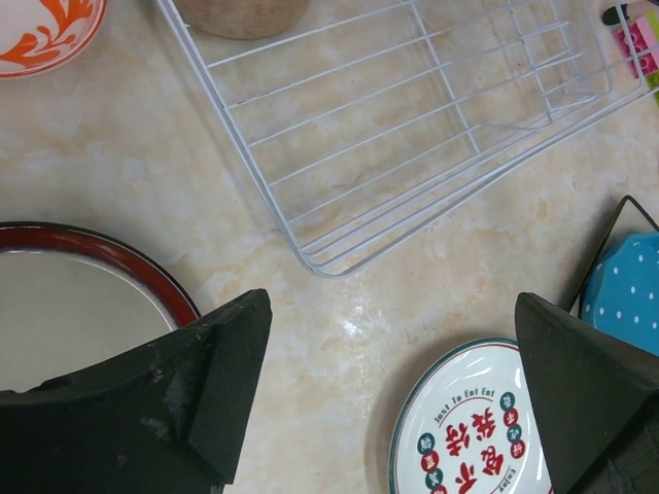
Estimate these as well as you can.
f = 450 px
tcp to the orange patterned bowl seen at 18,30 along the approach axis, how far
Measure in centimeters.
Approximately 18.4 centimeters.
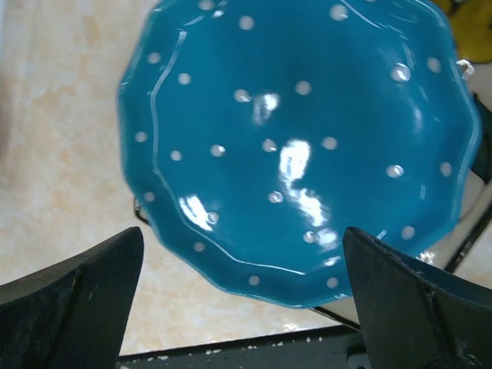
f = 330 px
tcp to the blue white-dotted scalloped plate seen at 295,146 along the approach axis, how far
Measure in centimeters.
Approximately 6.1 centimeters.
